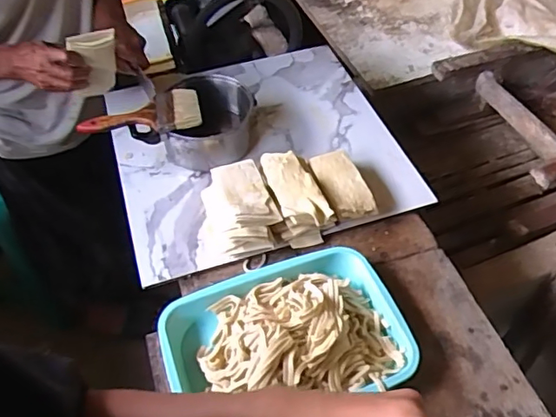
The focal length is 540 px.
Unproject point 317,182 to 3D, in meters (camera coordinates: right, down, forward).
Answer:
(0.062, -0.042, 0.849)

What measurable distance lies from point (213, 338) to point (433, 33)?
1196 mm

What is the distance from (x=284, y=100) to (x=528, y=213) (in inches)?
27.39

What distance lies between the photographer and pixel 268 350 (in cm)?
65.9

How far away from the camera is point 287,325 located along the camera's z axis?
698mm

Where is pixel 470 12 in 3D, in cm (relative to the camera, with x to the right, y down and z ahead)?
(57.0, -58.0, 160.2)

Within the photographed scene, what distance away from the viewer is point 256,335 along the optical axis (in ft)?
2.234

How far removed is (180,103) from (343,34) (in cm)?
84.6

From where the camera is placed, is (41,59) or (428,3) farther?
(428,3)

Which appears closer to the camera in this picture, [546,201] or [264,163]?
[264,163]

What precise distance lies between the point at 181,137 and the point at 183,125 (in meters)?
0.021

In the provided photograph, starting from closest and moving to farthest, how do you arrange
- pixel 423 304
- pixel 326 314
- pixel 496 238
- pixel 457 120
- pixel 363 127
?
pixel 326 314
pixel 423 304
pixel 363 127
pixel 496 238
pixel 457 120

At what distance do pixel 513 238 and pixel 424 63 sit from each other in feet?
1.852

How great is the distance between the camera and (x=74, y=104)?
1033 mm

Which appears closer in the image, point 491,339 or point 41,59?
point 491,339

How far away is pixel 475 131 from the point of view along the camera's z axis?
1541 mm

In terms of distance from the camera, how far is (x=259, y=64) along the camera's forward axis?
3.760 feet

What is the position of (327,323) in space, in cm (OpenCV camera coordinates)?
(6.4, 14.7, 69.0)

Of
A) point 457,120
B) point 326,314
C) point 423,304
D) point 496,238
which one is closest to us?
point 326,314

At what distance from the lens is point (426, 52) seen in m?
1.539

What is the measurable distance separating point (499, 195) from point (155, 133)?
942 millimetres

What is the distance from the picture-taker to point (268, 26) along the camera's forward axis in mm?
1271

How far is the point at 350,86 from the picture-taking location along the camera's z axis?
1.097 meters
